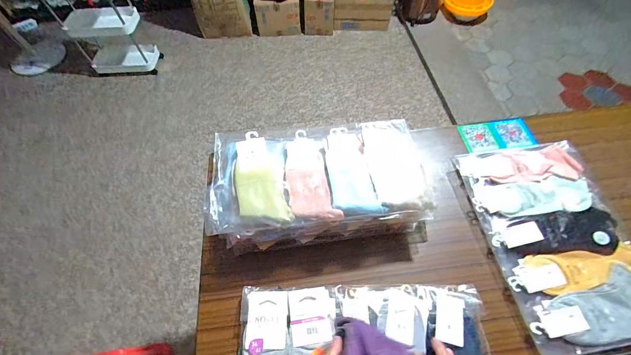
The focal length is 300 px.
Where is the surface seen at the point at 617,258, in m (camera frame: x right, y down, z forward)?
(0.584, 0.157, 0.574)

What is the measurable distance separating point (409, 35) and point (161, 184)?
1859 millimetres

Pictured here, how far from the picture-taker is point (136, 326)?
1.262 metres

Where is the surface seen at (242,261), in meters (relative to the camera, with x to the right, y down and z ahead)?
(-0.158, 0.181, 0.644)

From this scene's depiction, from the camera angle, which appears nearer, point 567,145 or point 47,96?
point 567,145

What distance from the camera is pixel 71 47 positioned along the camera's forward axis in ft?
6.981

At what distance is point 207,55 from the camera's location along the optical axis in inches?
83.01

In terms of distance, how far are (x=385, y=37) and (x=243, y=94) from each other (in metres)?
1.076

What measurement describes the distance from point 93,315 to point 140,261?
0.856 ft

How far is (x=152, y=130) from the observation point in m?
1.796

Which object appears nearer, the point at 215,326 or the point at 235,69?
the point at 215,326

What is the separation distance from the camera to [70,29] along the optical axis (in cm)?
187.9

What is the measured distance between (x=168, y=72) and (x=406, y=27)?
5.465ft

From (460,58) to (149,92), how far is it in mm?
2025

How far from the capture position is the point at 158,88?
1.958 metres

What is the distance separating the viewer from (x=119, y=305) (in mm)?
1281

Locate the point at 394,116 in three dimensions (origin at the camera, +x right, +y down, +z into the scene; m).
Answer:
(0.472, -0.364, 1.771)

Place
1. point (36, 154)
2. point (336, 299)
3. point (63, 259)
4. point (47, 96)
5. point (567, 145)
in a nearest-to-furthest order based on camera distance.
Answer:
point (336, 299) < point (567, 145) < point (63, 259) < point (36, 154) < point (47, 96)

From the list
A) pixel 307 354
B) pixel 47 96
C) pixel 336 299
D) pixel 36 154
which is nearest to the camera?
pixel 307 354

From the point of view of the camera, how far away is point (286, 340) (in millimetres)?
523

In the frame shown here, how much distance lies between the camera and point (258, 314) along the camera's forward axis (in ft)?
1.799

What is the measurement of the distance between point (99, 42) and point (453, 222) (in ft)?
7.957

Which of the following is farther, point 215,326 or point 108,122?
point 108,122
